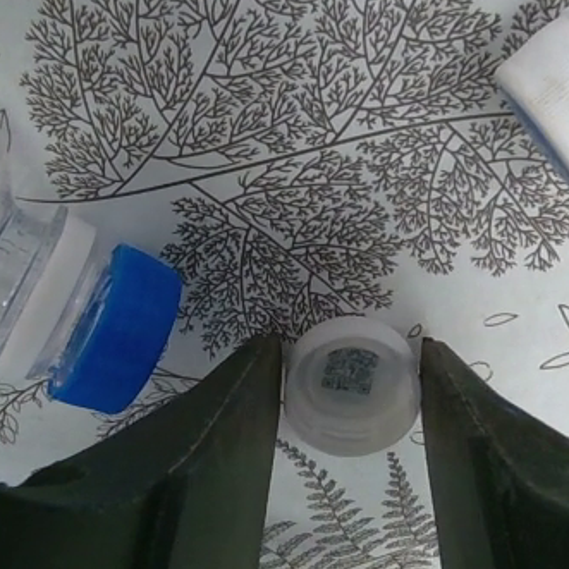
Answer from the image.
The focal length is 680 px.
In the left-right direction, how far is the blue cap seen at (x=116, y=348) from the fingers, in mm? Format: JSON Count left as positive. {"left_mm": 39}
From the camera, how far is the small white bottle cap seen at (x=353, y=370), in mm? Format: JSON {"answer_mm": 147}
